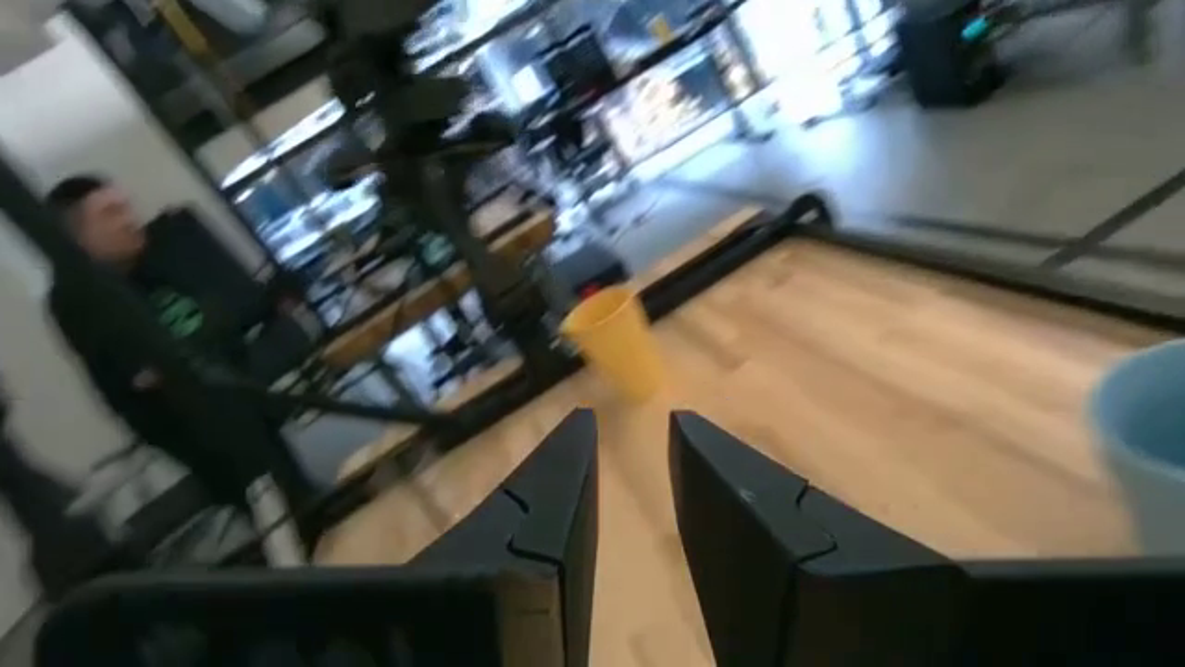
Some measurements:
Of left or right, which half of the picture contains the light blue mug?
right
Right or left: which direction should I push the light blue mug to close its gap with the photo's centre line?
left
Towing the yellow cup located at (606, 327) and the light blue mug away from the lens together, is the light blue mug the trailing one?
yes
